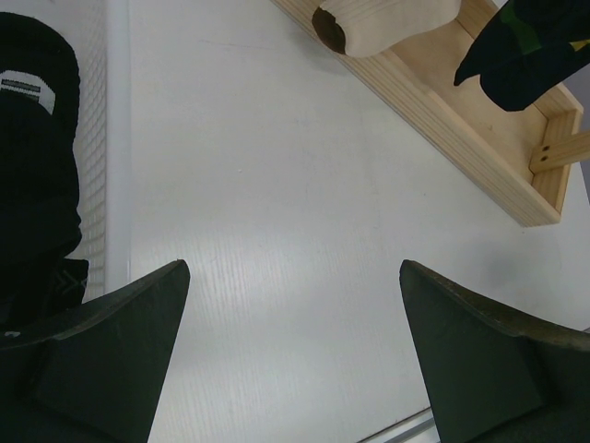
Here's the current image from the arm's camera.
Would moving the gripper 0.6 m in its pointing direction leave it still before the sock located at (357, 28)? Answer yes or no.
no
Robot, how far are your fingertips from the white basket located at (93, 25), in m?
0.249 m
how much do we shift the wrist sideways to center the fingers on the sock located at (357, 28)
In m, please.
right by 0.061 m
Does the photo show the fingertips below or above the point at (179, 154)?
below
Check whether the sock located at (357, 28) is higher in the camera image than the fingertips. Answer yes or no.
yes
